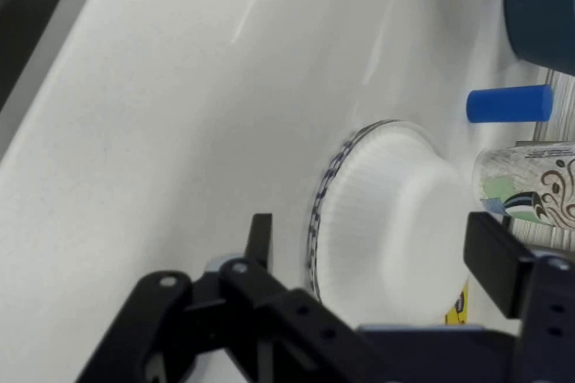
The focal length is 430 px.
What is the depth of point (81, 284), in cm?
15.8
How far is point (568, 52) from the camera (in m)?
0.40
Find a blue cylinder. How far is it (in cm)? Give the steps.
Position in the image: (508, 103)
Endpoints: (509, 87), (510, 122)
Size in the image = √((510 - 509)² + (122 - 87)²) = 35 px
True size ≈ 2.9 cm
Distance from the camera = focal length × true size / size in the image = 430 × 2.9 / 35 = 35.6 cm
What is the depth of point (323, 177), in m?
0.25
